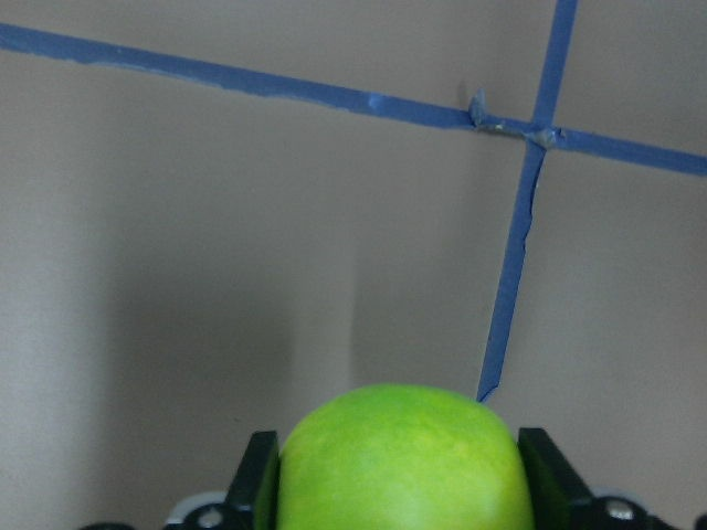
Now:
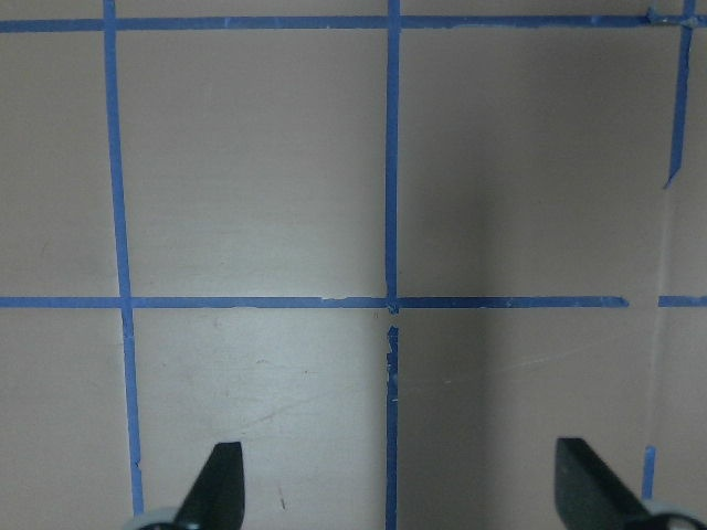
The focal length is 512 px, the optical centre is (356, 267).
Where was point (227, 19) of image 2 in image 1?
out of view
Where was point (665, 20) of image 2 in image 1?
[500, 126]
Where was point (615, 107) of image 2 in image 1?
[397, 266]
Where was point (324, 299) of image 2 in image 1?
out of view
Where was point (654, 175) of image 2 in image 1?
[452, 393]
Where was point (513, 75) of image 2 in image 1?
[208, 177]
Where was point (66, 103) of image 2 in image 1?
out of view
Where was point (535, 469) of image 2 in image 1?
out of view
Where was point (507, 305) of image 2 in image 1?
out of view
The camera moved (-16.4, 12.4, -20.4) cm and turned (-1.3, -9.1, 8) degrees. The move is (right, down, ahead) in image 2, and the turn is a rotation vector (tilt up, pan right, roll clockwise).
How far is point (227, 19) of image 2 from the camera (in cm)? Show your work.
In image 1: out of view, so can't triangulate
Depth by eye: about 42.7 cm
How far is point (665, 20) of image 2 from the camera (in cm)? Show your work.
In image 1: (500, 126)
Lens distortion: small
With the camera's turn undone = (500, 126) rotated by (1.3, 9.1, -8) degrees = (570, 79)
Shift in x = 570 - 665 = -95 px
Pixels from centre = 570 - 356 = 214 px
Depth = (focal length * move right - pixels from centre * move ahead) / shift = (512 * (-16.4) - 214 * (-20.4)) / (-95) = (-8396.8 - (-4365.6)) / (-95) = -4031.2 / (-95) = 42.4 cm
